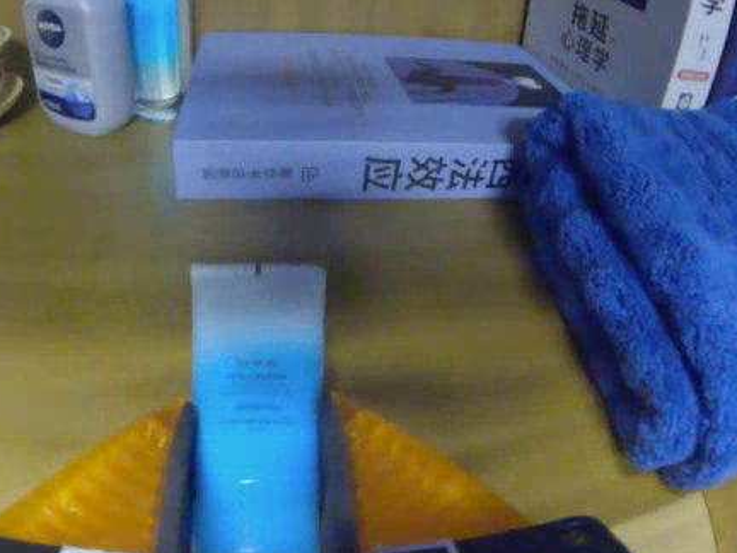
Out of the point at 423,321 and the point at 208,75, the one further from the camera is the point at 208,75.
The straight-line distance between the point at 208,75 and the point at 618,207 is 22.1 centimetres.
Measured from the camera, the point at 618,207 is 18.0 centimetres away.
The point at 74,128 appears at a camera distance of 27.2 centimetres.
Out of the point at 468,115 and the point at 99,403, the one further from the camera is the point at 468,115.
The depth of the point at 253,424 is 13.3 centimetres.
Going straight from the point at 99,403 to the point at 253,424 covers 6.4 centimetres.
